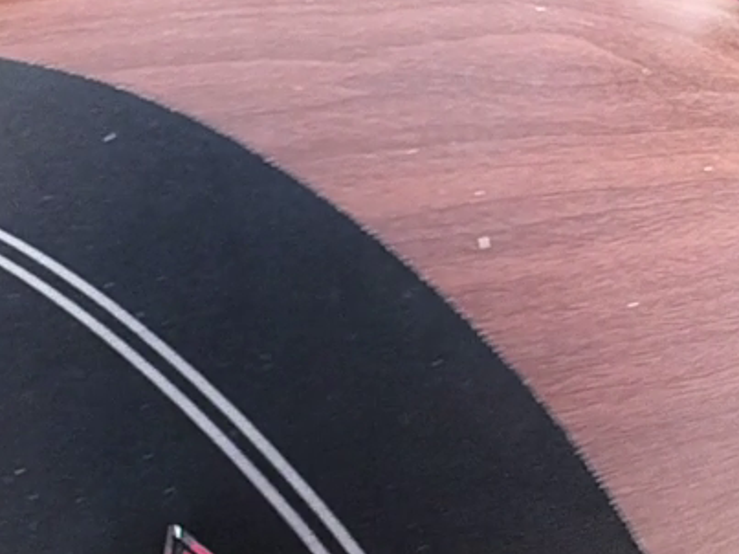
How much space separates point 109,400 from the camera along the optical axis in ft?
0.35

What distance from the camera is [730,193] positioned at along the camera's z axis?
155mm

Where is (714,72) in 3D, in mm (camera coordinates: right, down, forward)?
(115, -69, 179)

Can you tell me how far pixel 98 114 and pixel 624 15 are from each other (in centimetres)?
16.5

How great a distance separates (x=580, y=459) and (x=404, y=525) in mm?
37

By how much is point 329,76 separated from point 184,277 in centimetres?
6.6

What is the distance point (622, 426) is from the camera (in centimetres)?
12.1

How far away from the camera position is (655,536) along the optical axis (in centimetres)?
11.1

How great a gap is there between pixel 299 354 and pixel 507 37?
11.2cm

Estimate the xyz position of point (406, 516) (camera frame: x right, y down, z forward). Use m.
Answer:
(0.007, 0.043, 0.106)

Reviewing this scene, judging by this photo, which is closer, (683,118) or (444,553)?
(444,553)

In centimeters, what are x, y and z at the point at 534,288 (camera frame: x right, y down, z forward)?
(3.6, 0.2, 13.3)

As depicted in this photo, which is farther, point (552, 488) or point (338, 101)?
point (338, 101)

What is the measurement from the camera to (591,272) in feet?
0.45

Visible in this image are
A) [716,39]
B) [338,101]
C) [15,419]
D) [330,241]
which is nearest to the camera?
[15,419]

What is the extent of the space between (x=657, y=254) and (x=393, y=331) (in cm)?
7.1

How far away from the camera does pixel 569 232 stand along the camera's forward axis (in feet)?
0.46

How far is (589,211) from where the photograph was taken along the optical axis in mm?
144

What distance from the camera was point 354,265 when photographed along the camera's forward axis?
0.13 m

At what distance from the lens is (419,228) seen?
0.14 meters

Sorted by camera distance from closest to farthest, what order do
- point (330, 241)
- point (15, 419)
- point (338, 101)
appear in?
point (15, 419) < point (330, 241) < point (338, 101)

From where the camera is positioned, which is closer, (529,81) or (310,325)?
(310,325)

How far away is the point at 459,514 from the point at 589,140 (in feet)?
0.33
